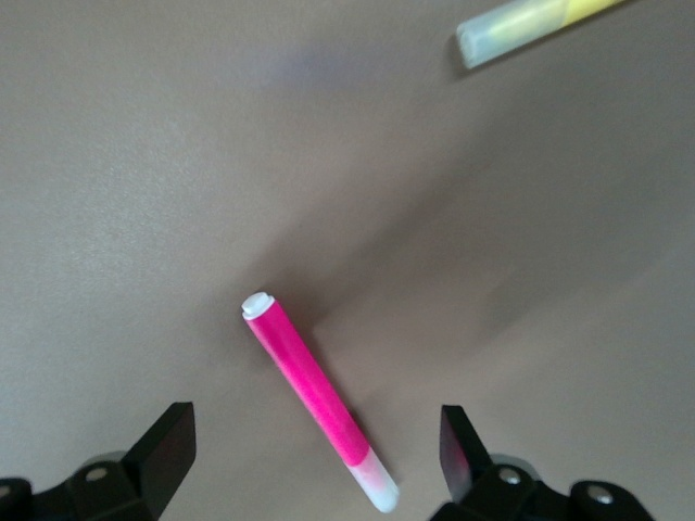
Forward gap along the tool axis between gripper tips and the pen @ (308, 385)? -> 0.028 metres
